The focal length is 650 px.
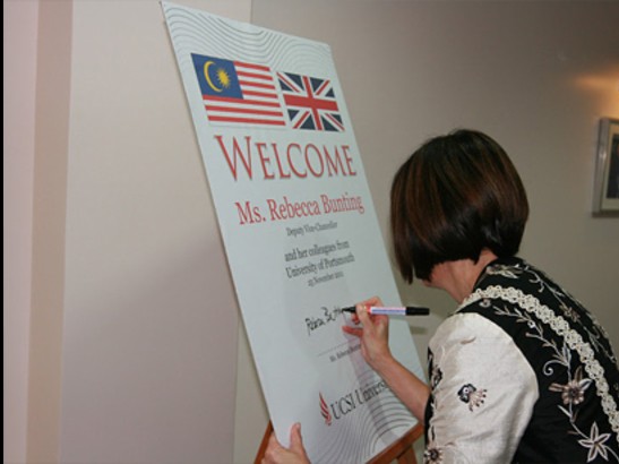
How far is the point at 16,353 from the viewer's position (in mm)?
1539

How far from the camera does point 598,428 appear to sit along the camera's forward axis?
109 cm

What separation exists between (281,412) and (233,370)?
1.56 ft

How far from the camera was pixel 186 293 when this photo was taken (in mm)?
1632

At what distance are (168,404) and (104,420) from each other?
6.3 inches

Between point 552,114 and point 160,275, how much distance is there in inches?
85.2

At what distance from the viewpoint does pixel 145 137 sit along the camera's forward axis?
1538mm

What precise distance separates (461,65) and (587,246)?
1.32 m

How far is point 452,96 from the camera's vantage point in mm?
2529

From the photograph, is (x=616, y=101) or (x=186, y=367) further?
(x=616, y=101)

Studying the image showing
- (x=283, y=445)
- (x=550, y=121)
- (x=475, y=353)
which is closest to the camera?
(x=475, y=353)

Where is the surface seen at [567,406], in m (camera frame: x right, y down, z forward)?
(0.44, 0.30, 1.07)

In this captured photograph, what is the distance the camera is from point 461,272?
1338mm

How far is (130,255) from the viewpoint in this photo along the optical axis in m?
1.52

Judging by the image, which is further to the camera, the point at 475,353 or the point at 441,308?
the point at 441,308

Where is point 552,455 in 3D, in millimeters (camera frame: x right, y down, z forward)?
(413, 380, 1076)

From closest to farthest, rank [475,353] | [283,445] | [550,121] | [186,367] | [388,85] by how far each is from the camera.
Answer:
[475,353] < [283,445] < [186,367] < [388,85] < [550,121]

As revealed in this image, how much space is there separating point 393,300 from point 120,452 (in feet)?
2.52

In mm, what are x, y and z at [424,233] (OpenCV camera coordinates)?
(236, 3, 1309)

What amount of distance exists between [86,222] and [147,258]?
172 millimetres

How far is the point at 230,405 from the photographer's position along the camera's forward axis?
1.75 m

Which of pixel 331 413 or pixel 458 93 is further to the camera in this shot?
pixel 458 93

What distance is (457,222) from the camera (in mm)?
1270
